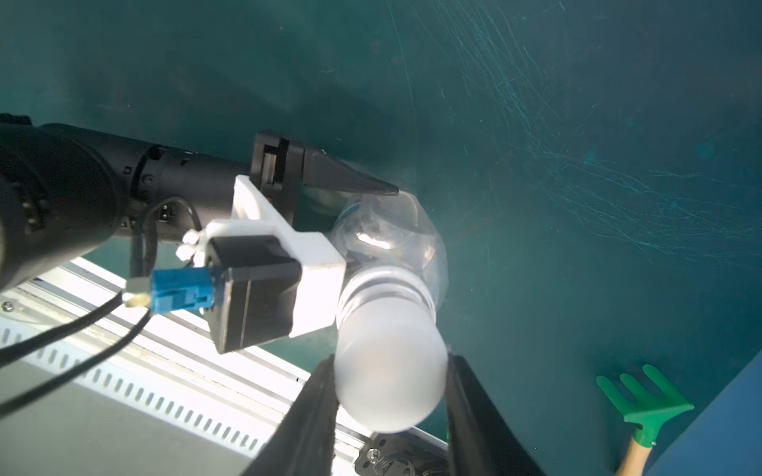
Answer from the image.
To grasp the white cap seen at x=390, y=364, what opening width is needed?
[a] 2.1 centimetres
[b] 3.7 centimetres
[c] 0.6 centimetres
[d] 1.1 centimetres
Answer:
[b]
